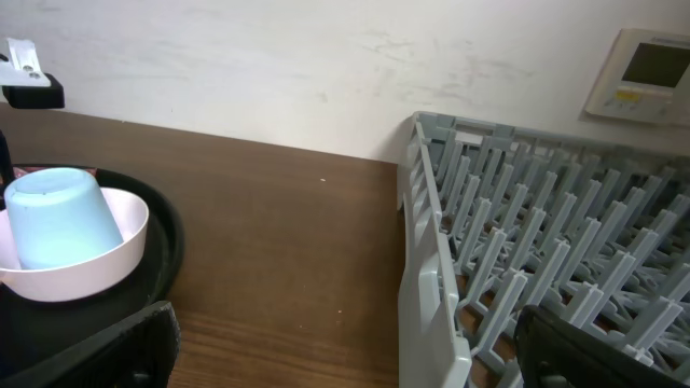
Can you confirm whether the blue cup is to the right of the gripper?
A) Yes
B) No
B
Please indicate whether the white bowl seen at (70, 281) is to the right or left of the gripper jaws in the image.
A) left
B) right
A
